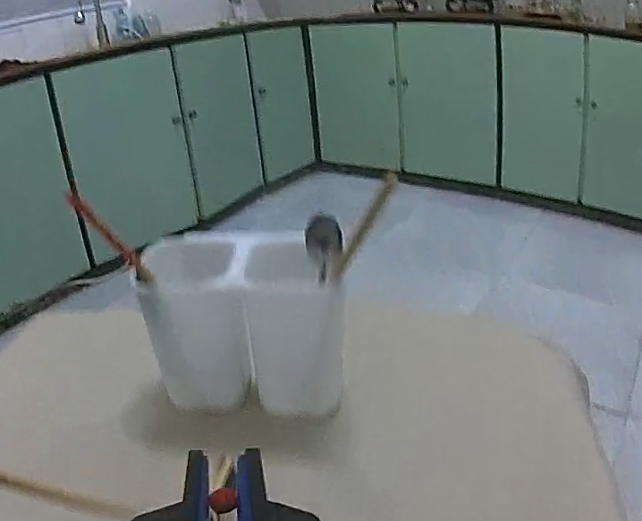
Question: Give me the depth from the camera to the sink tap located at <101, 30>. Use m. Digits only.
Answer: 2.03

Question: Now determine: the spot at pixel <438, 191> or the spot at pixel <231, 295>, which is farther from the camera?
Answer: spot at pixel <438, 191>

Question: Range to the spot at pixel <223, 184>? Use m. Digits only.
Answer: 2.20

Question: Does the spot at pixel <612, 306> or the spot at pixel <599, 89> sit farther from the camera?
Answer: spot at pixel <599, 89>

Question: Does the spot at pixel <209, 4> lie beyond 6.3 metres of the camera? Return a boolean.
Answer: false

